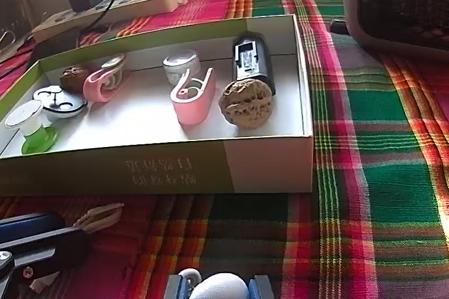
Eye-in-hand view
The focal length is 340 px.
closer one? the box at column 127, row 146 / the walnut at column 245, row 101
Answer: The box
